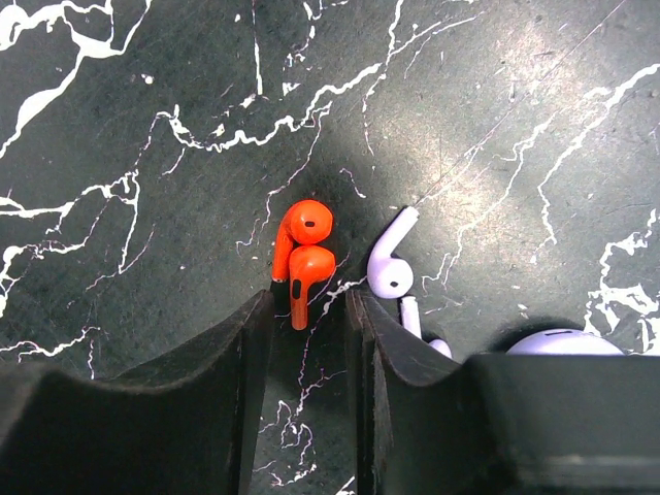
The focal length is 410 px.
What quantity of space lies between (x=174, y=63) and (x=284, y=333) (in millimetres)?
108

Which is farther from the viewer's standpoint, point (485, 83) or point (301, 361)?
point (301, 361)

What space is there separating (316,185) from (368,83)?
4.0 centimetres

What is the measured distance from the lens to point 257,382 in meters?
0.110

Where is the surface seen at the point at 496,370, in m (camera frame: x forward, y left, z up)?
(0.034, -0.014, -0.010)

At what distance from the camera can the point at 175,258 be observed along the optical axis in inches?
6.21

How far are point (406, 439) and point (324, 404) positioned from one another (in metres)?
0.111

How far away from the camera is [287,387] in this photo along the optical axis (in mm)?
162

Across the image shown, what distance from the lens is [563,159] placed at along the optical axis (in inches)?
5.42

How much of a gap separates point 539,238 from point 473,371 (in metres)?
0.123

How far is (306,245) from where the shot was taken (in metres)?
0.144

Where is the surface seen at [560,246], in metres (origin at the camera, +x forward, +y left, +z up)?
(0.143, -0.081, 0.002)

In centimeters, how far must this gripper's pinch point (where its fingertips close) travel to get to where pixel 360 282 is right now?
2.0

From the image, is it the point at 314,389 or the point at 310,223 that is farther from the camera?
the point at 314,389

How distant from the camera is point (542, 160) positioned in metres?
0.138

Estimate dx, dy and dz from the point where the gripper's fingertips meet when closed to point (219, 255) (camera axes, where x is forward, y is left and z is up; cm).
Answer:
(0.6, 3.5, 1.5)

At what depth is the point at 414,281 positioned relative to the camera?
15.0 centimetres

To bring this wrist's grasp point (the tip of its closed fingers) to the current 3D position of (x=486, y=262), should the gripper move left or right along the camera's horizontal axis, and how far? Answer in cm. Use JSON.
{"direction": "right", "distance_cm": 6.4}

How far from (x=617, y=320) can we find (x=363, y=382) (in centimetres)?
11.1

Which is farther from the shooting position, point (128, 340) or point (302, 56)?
point (128, 340)

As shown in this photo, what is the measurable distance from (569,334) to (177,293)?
0.144 metres

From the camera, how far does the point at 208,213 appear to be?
15.3cm

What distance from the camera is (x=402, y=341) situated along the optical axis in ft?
0.305

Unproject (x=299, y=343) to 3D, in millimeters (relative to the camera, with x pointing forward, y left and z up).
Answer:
(158, 12, -36)

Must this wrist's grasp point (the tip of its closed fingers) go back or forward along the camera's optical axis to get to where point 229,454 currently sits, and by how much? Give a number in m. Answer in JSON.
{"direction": "back", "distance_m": 0.072}
